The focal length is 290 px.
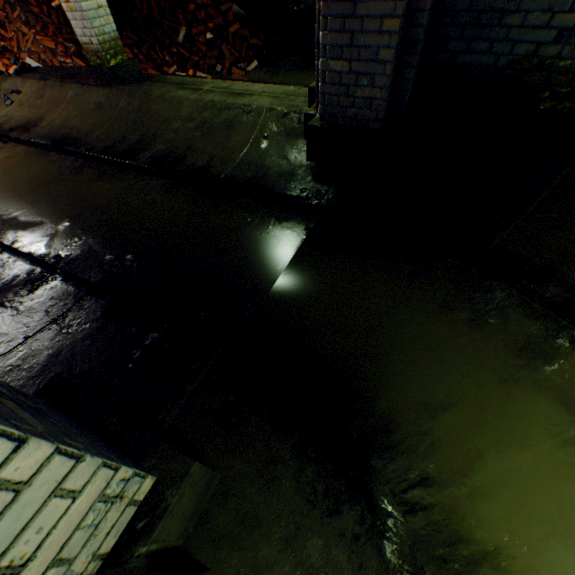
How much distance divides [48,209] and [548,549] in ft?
16.2

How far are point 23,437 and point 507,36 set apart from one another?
3887mm

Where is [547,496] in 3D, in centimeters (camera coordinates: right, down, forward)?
(129, 104, 143)

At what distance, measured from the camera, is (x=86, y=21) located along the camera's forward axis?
417 centimetres

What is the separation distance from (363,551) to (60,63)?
8912 millimetres

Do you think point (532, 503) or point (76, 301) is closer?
point (532, 503)

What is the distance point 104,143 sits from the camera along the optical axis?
13.5 feet

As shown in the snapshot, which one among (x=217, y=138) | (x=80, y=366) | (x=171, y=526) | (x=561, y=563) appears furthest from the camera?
(x=217, y=138)

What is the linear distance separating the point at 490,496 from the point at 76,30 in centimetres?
712

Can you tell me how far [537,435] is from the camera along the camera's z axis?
1.60m

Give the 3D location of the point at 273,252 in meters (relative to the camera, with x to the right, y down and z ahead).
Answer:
(-0.13, -0.32, 2.66)

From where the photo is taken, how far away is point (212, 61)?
6.66 meters

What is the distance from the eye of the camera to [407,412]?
1.71 metres

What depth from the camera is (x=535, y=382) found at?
1778 mm

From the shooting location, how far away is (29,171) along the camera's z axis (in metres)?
4.01

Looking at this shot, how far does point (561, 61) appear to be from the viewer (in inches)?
92.7

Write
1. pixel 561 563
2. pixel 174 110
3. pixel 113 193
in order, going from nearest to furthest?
pixel 561 563 < pixel 113 193 < pixel 174 110

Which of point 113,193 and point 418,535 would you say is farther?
point 113,193

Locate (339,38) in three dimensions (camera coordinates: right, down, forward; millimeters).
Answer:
(443, -2136, 2463)

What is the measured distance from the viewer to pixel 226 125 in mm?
3818

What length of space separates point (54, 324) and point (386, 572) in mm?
2470

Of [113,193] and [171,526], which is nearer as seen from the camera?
[171,526]

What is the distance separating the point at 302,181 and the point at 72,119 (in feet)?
13.9
